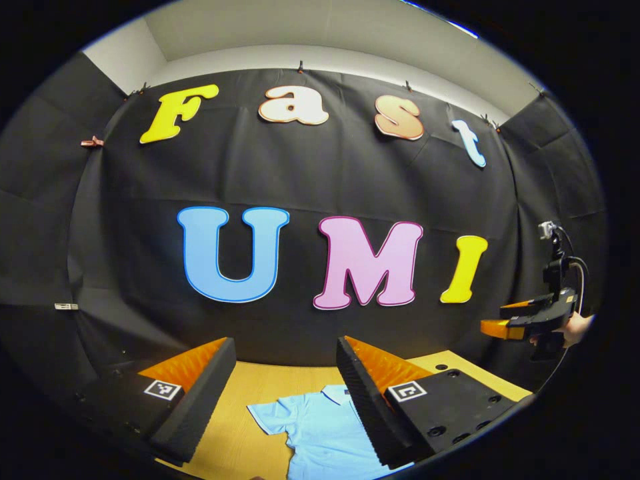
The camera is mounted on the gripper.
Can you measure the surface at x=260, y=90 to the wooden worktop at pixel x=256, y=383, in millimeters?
1199 mm
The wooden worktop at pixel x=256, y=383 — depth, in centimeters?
54.4 cm
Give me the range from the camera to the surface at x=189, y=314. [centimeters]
56.3 cm
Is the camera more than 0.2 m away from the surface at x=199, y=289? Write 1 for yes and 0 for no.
1
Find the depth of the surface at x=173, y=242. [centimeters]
53.7 cm
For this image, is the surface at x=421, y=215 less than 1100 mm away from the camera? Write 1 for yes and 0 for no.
1
